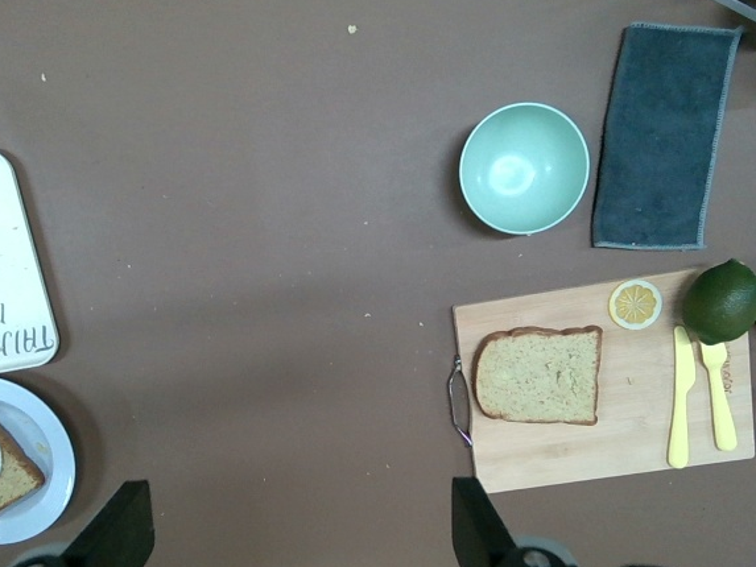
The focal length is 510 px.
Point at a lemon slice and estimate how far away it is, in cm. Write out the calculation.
Position in the image: (637, 299)
Edge pixels: (608, 304), (661, 304)
Apparent span = 661 - 608 = 53 px
Real span ~ 6.0 cm
Depth = focal length * real span / apparent span = 510 * 6.0 / 53 = 57.7 cm
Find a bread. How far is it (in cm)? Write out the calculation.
Position in the image: (535, 375)
Edge pixels: (473, 371), (596, 375)
Apparent span = sqrt((596 - 473)**2 + (375 - 371)**2) = 123 px
Real span ~ 14.6 cm
Depth = focal length * real span / apparent span = 510 * 14.6 / 123 = 60.5 cm
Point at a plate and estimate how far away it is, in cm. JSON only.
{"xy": [19, 410], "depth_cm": 62.3}
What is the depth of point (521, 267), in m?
0.593
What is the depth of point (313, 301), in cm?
60.8
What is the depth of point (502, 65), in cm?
56.0
